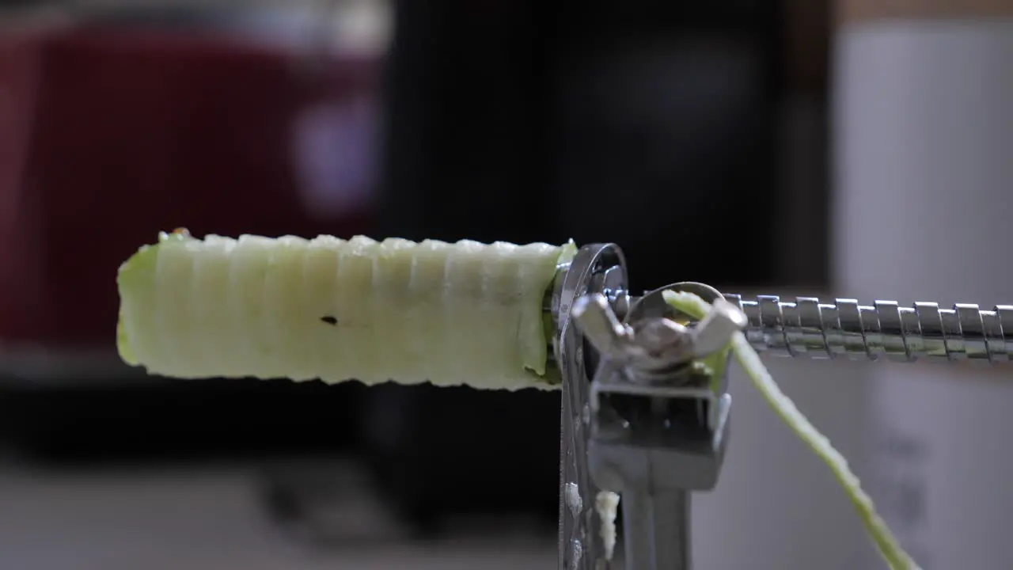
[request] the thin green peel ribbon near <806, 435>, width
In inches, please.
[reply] 0.1
